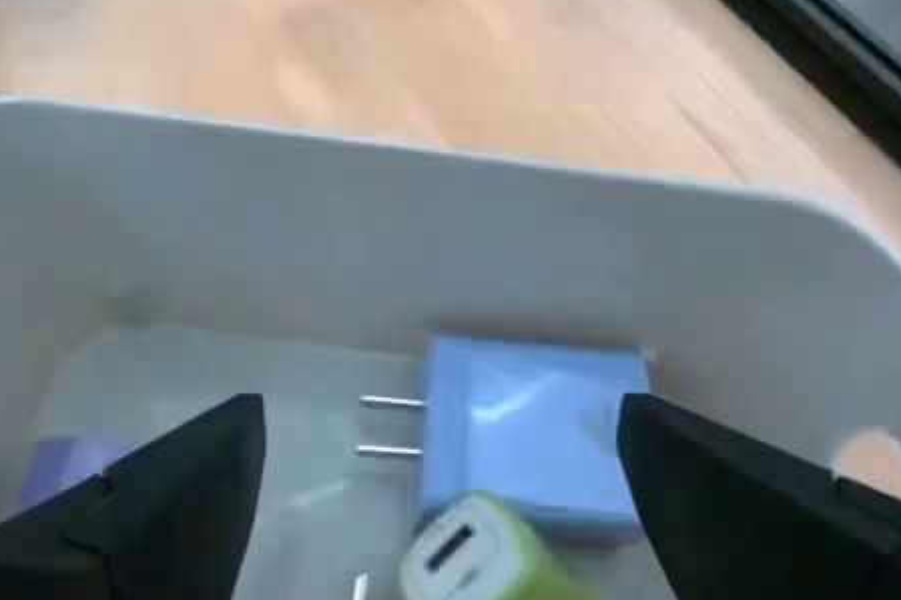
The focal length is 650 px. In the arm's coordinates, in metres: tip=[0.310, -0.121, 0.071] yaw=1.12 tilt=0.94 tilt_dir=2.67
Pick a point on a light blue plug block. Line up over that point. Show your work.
Light blue plug block: pixel (524, 398)
Going straight down, the gripper lands at: (416, 508)
Offset right in the image ≈ 0.027 m
Offset up in the image ≈ 0.025 m
Image right, in the arm's axes = (cos(yaw), sin(yaw)) = (cos(1.12), sin(1.12)) = (0.436, 0.900)
Image up, in the arm's axes = (-sin(yaw), cos(yaw)) = (-0.900, 0.436)
Move = offset right · image right + offset up · image up = 0.027 · (0.436, 0.900) + 0.025 · (-0.900, 0.436) = (-0.011, 0.035) m
Target = tip + move = (0.310, -0.121) + (-0.011, 0.035) = (0.299, -0.086) m
Length of the move = √((-0.011)² + 0.035²) = 0.037 m
Lined up before the move (within 0.02 m)? 0.037 ≥ 0.02, so no
